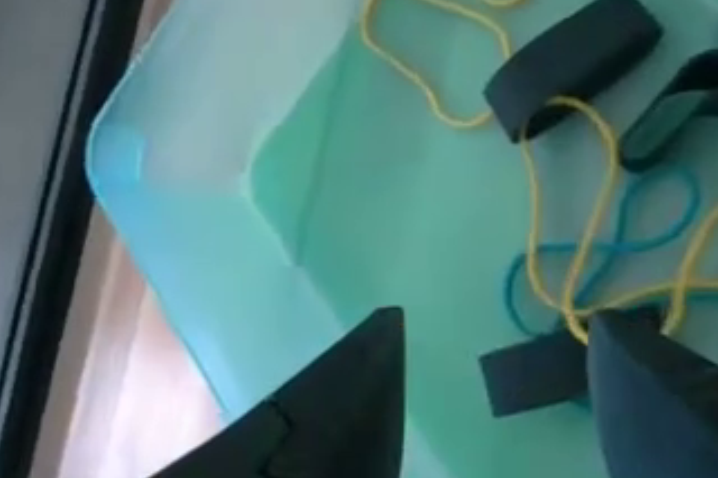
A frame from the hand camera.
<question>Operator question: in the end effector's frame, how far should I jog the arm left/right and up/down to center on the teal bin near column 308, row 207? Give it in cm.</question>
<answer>6.0 centimetres to the left, then 4.1 centimetres down</answer>
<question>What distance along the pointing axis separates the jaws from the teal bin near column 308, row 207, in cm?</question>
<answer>17.4 centimetres</answer>
